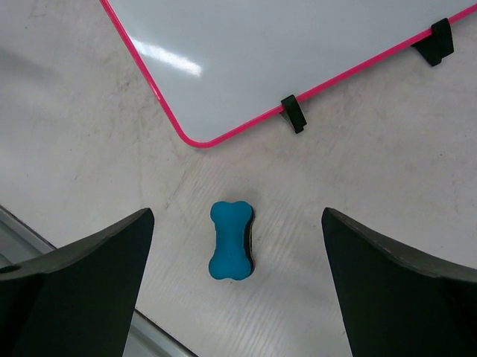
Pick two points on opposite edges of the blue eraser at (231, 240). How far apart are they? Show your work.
True size: about 6.7 cm
Edge pixels: (231, 203), (231, 278)
Size in the image = 278 - 203 = 75 px
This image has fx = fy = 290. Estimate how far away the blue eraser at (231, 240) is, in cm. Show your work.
Depth = focal length * true size / size in the image = 290 * 6.7 / 75 = 25.9 cm
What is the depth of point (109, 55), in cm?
37.3
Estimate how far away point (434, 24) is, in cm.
25.2
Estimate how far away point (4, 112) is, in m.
0.393
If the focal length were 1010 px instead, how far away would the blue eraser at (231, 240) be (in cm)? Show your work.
Depth = focal length * true size / size in the image = 1010 * 6.7 / 75 = 90.2 cm
